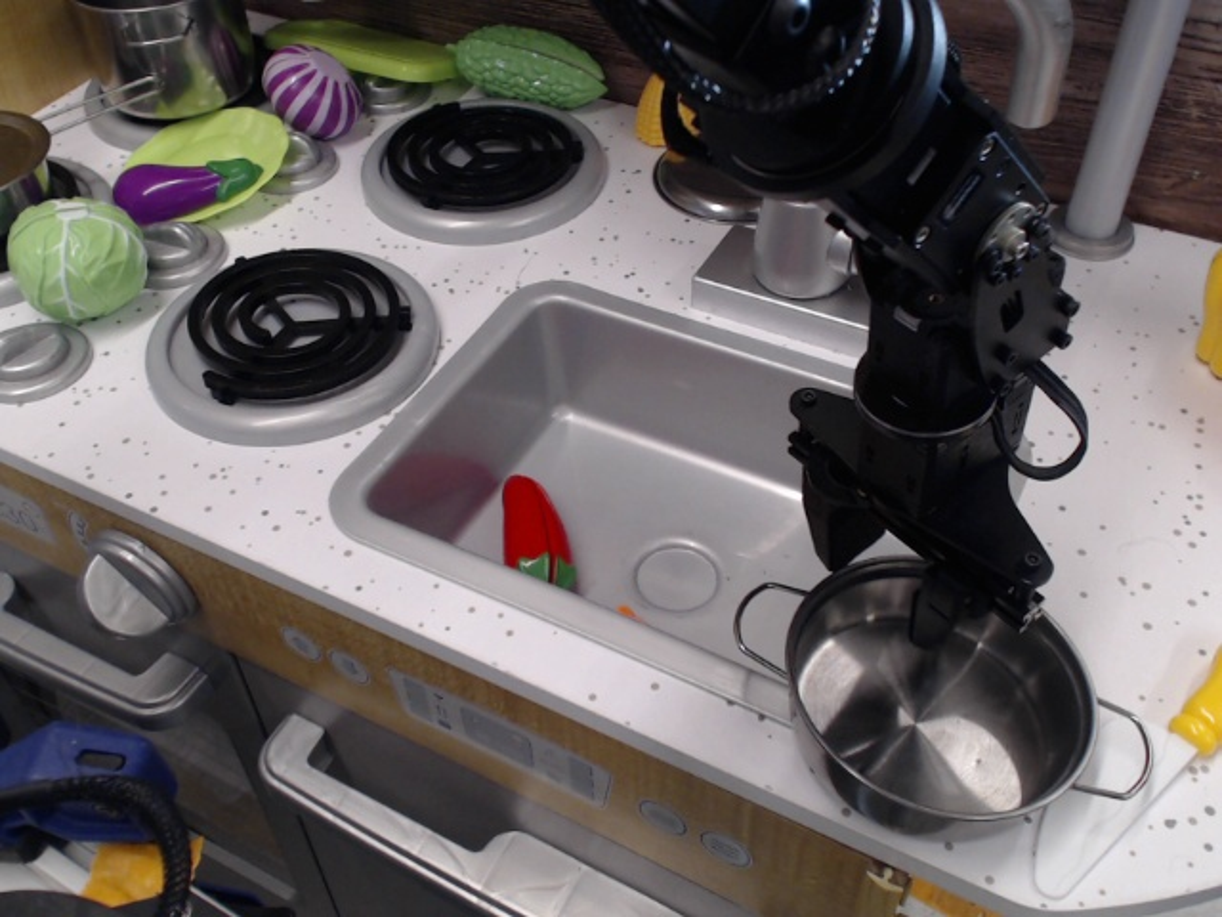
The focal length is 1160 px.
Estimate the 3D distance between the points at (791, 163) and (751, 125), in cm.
1.1
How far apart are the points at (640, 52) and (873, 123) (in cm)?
4.4
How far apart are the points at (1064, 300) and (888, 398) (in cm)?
5.3
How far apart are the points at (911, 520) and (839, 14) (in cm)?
19.8
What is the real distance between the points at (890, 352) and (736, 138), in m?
0.117
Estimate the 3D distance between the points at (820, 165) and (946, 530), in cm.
17.3
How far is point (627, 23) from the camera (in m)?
0.202
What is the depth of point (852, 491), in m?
0.396
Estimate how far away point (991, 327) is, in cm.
29.0
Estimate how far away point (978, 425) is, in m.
0.326
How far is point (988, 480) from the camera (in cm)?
36.5
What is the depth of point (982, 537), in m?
0.352
